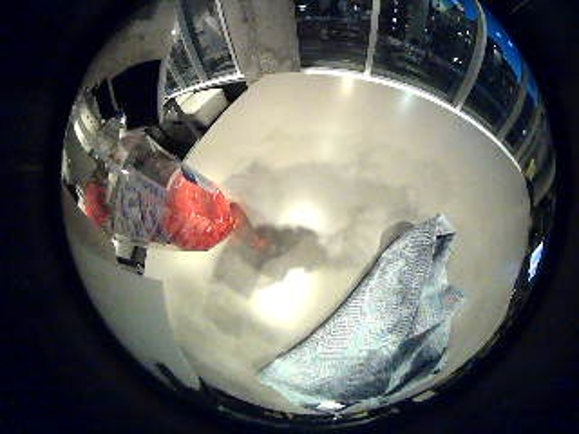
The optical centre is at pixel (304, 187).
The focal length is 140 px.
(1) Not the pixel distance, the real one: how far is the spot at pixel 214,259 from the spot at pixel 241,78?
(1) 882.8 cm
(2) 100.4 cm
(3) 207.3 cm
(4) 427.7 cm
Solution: 3
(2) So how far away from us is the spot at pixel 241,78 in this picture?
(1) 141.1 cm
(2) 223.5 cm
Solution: 1
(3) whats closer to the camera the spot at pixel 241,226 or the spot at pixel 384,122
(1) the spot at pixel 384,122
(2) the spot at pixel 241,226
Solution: 2
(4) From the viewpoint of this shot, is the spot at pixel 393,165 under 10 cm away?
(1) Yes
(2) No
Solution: 2
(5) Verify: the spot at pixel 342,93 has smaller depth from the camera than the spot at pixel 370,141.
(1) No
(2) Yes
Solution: 1
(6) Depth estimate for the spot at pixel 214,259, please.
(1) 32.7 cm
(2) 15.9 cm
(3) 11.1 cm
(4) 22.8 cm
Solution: 2
